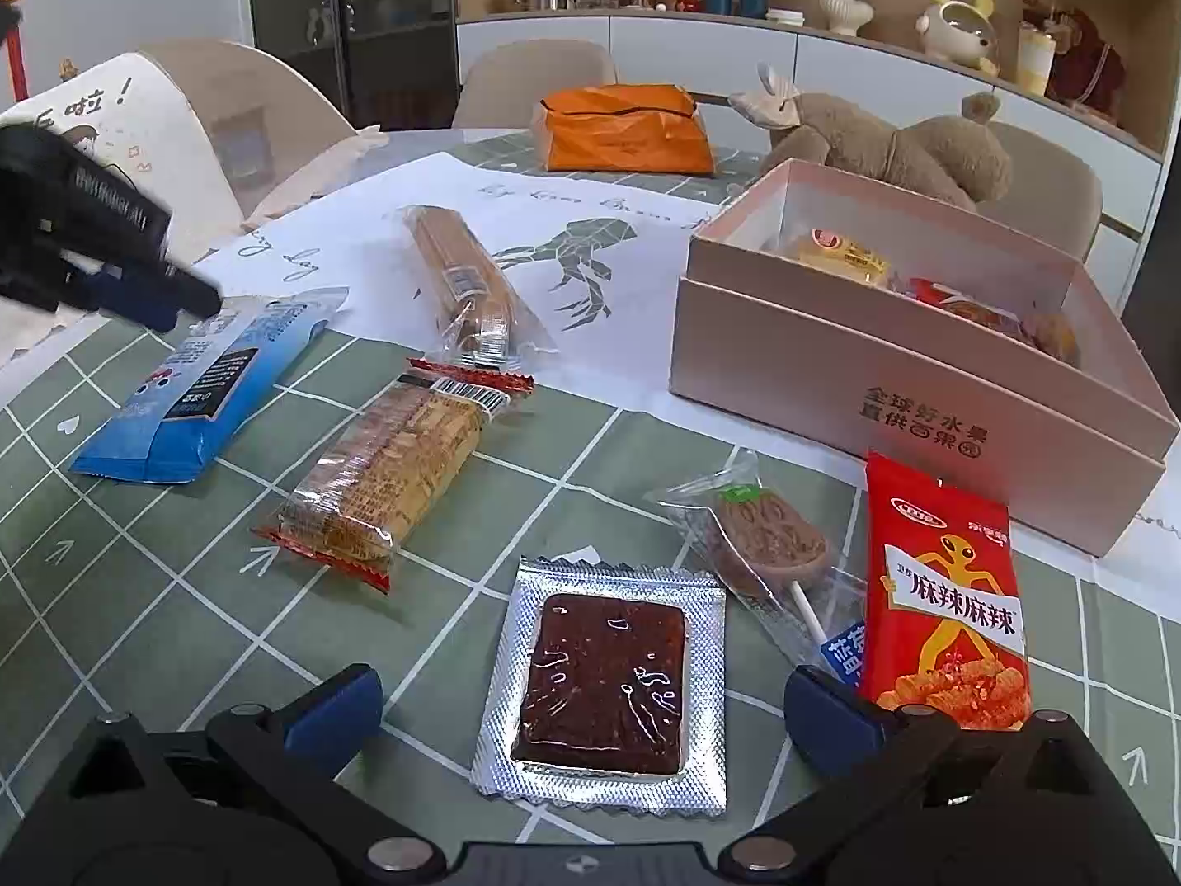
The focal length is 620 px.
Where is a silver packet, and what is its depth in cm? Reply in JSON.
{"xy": [695, 788], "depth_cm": 13.5}
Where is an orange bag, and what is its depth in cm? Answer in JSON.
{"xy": [622, 125], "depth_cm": 46.3}
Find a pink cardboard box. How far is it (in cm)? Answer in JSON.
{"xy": [778, 341], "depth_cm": 20.1}
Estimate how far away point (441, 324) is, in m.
0.260
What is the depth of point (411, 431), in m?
0.192
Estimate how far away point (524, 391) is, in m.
0.221
